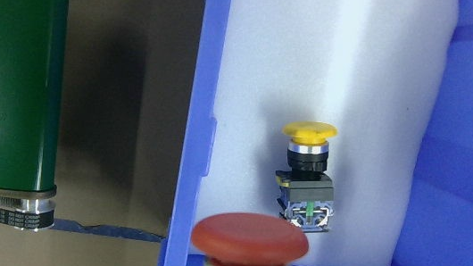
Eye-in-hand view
In image coordinates, must the yellow-capped button at (308, 133) move up or down to reach the red-capped button at (251, 243)?
=> down
If a person carried the yellow-capped button at (308, 133) to the red-capped button at (251, 243), would they be moving it farther from the camera or closer to the camera?
=> closer
